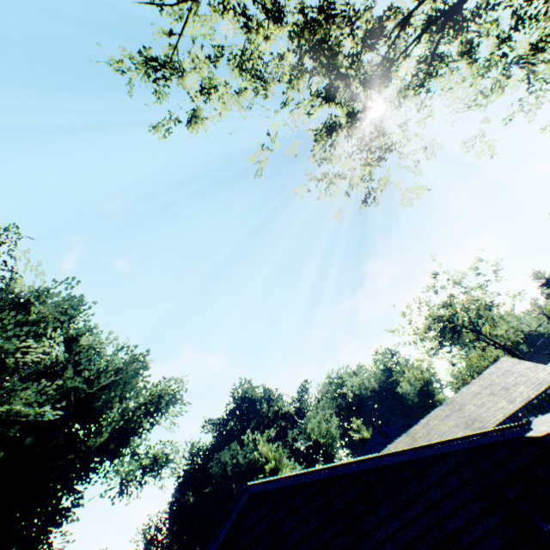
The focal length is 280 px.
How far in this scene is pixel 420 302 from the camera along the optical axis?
41906 millimetres

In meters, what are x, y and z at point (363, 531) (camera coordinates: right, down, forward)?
(2.03, 5.87, 6.29)

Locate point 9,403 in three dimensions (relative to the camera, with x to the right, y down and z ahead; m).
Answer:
(-19.16, 9.29, 19.88)

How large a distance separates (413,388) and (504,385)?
243 feet

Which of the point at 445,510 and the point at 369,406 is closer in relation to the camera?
the point at 445,510

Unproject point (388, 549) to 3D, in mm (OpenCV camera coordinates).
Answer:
(2467, 5948, 5957)

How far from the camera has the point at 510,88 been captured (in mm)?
12922

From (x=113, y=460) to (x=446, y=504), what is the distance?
33.9 meters

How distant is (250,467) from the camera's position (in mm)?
37188

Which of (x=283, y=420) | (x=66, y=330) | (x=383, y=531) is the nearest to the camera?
(x=383, y=531)

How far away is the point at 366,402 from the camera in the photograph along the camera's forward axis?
262 feet

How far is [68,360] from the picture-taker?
24.6 meters

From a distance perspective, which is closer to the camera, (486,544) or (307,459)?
(486,544)

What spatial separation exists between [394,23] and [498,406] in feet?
60.9

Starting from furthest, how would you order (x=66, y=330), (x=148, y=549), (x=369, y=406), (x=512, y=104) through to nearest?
(x=369, y=406) > (x=148, y=549) > (x=66, y=330) > (x=512, y=104)

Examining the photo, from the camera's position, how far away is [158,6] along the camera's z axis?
8.21 metres

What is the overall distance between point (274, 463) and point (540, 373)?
2896 centimetres

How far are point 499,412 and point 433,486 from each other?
34.7 ft

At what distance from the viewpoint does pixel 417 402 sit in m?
78.4

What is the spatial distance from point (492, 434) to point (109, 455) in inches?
1245

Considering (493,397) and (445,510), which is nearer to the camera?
(445,510)

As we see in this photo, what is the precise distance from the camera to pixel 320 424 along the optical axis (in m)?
41.5

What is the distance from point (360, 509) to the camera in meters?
6.50
